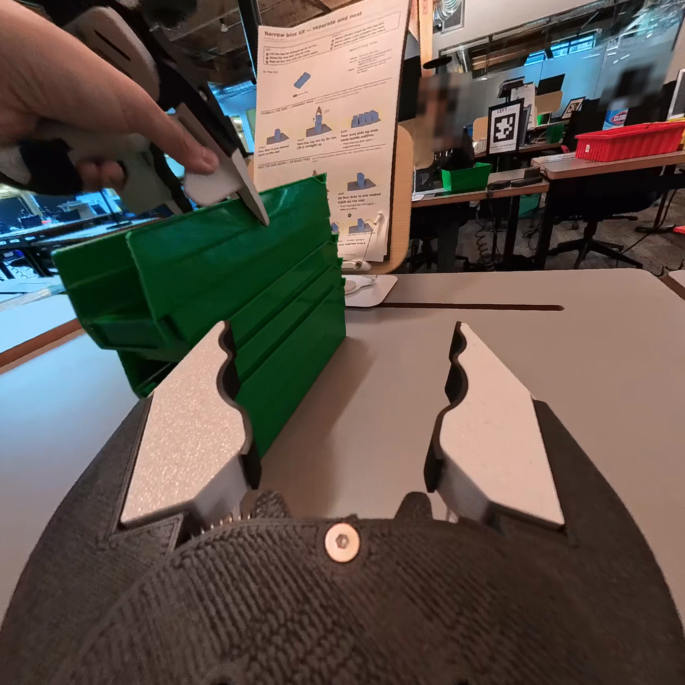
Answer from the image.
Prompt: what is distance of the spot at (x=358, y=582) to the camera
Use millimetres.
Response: 45 mm

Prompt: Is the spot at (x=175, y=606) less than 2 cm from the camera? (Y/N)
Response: N

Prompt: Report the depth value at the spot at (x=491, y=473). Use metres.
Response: 0.065 m

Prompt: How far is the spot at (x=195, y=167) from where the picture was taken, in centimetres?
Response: 21.2 cm

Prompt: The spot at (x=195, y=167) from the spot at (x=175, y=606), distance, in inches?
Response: 10.0 in

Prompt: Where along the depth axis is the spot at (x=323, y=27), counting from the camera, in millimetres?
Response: 515 mm

